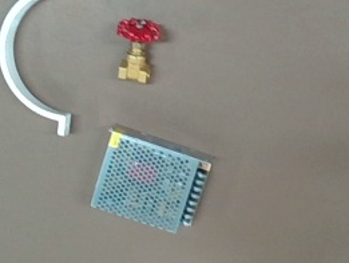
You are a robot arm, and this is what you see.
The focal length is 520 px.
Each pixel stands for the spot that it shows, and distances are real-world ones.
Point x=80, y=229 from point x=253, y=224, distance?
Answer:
22.6 centimetres
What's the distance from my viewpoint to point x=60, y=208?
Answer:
69.9 centimetres
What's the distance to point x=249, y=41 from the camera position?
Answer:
62.5 centimetres
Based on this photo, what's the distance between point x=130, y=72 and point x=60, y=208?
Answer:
20.8 centimetres
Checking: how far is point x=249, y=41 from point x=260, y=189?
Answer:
19.0 centimetres
